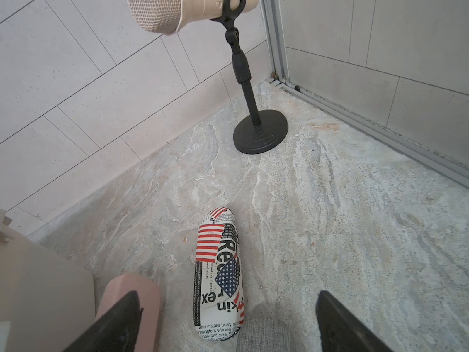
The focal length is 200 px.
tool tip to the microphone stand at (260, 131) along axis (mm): 336
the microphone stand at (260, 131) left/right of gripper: right
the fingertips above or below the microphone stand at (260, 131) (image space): below
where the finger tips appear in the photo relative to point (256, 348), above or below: above
